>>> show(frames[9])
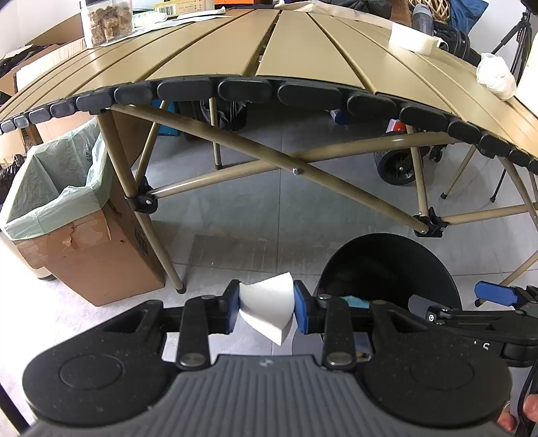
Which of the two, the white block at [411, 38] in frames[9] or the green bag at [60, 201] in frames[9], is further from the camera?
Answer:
the green bag
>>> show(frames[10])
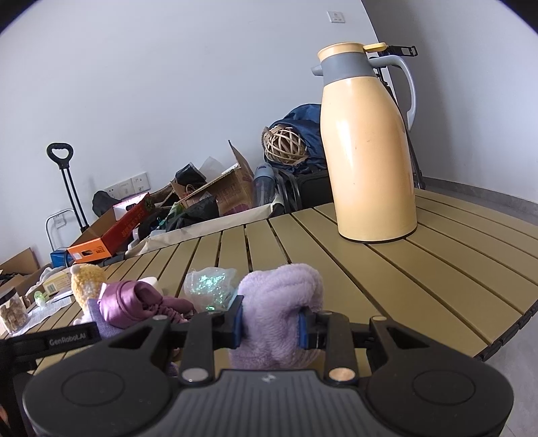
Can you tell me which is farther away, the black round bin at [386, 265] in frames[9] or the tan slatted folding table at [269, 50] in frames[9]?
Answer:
the black round bin
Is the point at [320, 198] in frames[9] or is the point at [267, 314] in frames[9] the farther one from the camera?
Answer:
the point at [320, 198] in frames[9]
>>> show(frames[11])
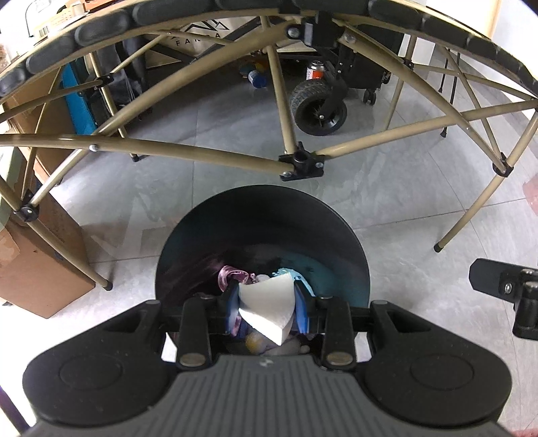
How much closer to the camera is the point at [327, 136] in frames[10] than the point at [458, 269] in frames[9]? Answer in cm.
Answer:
24.8 cm
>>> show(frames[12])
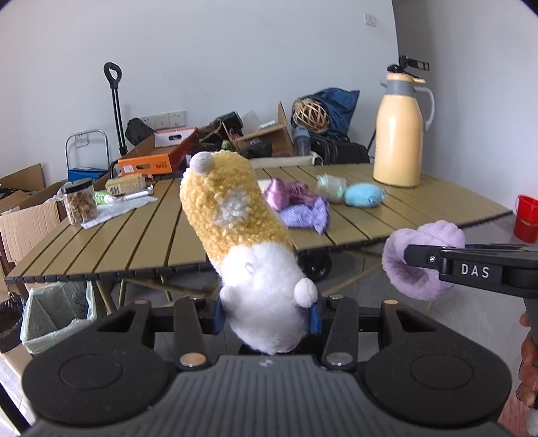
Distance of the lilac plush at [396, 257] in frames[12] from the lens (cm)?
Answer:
21.7 cm
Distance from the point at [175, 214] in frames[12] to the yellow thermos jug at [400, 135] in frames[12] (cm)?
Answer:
57.7 cm
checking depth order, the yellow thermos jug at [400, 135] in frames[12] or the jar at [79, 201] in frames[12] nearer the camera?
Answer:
the jar
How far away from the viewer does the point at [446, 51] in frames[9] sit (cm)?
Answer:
43.6 cm
